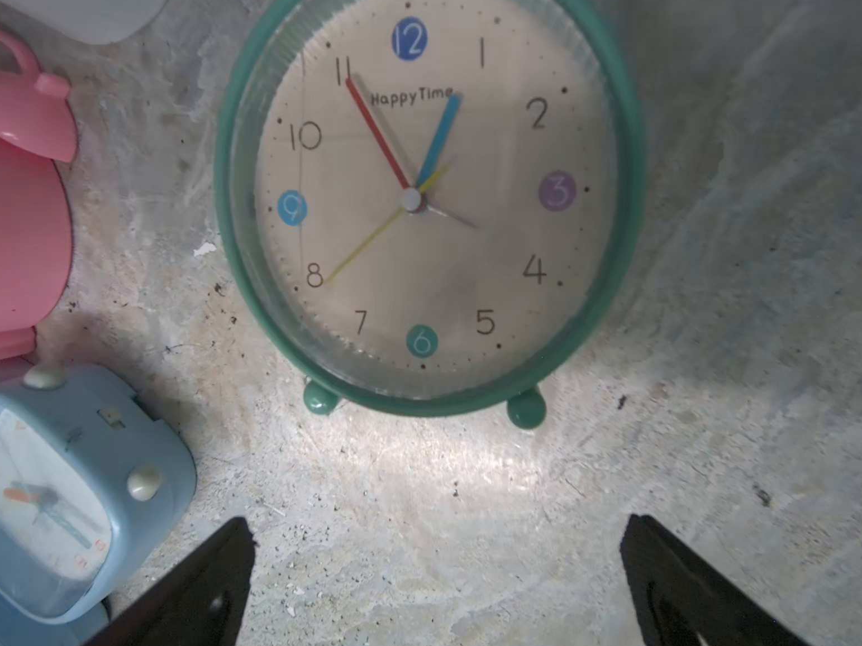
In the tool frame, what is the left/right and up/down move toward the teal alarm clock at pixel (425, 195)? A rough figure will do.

Left: 3 mm; up: 68 mm.

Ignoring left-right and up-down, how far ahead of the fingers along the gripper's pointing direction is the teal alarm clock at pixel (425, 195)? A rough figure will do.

Around 66 mm.

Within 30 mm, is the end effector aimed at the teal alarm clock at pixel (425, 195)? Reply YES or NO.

NO.

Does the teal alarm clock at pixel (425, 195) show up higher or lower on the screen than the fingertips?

Higher.

